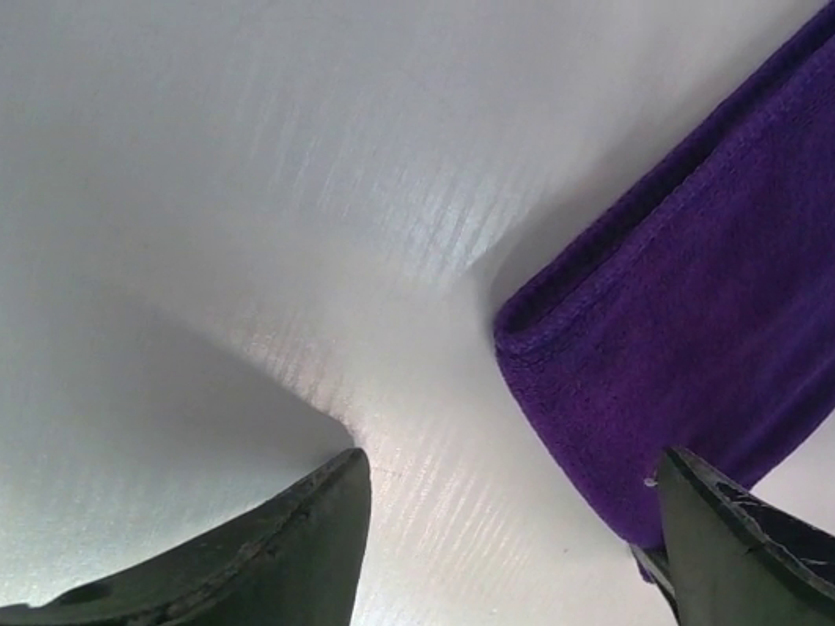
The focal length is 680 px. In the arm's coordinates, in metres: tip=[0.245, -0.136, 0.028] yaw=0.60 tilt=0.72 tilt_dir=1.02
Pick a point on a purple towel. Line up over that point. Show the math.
Purple towel: at (698, 329)
Where the gripper would land: (455, 413)
Offset right in the image ≈ 0.080 m
Offset up in the image ≈ -0.003 m
Image right, in the arm's axes = (cos(yaw), sin(yaw)) = (cos(0.60), sin(0.60)) = (0.825, 0.565)
Image up, in the arm's axes = (-sin(yaw), cos(yaw)) = (-0.565, 0.825)
Move = offset right × image right + offset up × image up = 0.080 × (0.825, 0.565) + (-0.003) × (-0.565, 0.825) = (0.068, 0.043) m
New position = tip + move = (0.245, -0.136) + (0.068, 0.043) = (0.313, -0.093) m
Distance to move = √(0.068² + 0.043²) = 0.080 m
Lined up already (within 0.02 m)? 0.080 ≥ 0.02, so no
